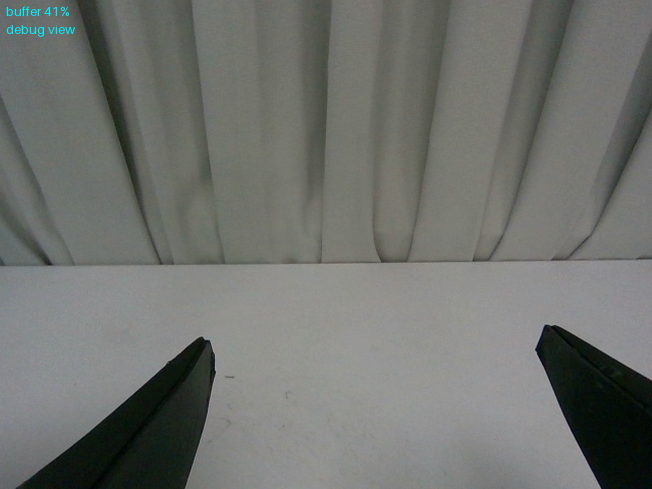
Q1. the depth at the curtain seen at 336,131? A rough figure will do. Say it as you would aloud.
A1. forty-eight centimetres

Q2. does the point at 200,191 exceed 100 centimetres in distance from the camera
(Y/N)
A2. N

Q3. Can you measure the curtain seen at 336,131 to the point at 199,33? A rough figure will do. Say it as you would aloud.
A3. eighteen centimetres

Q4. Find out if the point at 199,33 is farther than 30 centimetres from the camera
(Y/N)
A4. Y

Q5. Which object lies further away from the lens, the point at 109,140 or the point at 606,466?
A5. the point at 109,140

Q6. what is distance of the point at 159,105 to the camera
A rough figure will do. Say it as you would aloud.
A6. forty-seven centimetres

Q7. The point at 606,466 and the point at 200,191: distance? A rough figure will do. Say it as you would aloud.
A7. fifty-four centimetres

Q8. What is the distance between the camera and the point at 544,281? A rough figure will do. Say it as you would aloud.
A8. fifty-eight centimetres

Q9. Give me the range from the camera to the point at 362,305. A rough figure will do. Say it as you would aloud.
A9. fifty-four centimetres

